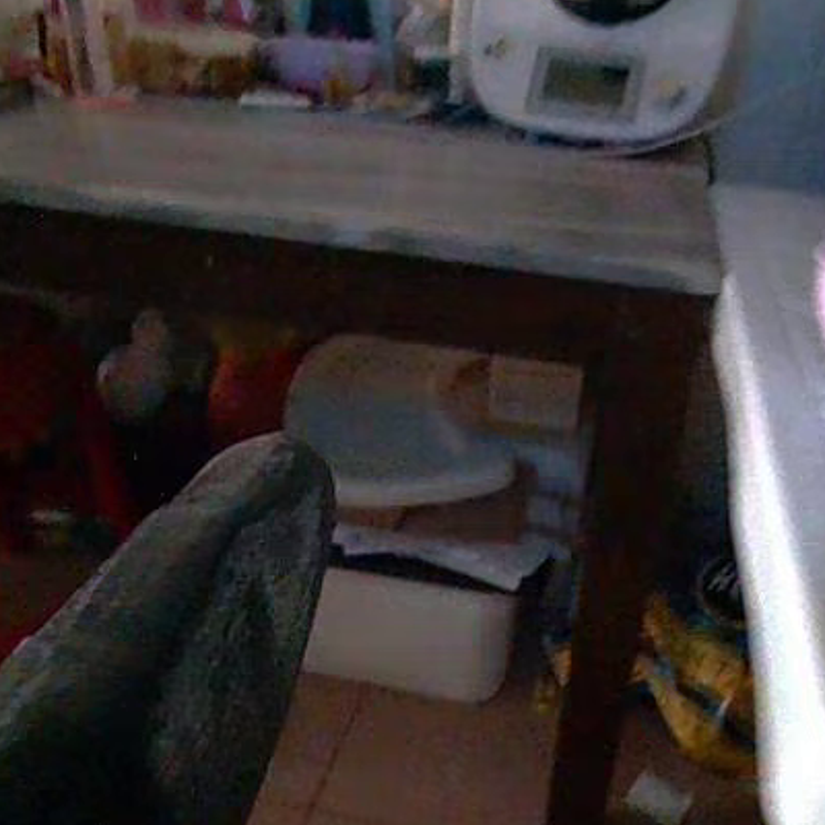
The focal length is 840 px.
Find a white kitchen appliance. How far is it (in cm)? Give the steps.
Location: (623, 81)
Edges: (471, 46), (729, 46)
Apparent size = 729 - 471 = 258 px
Physical size ≈ 26.7 cm
Depth = focal length * physical size / apparent size = 840 * 26.7 / 258 = 86.9 cm
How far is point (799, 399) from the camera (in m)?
0.37
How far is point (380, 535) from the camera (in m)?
0.95
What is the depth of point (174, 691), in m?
0.06
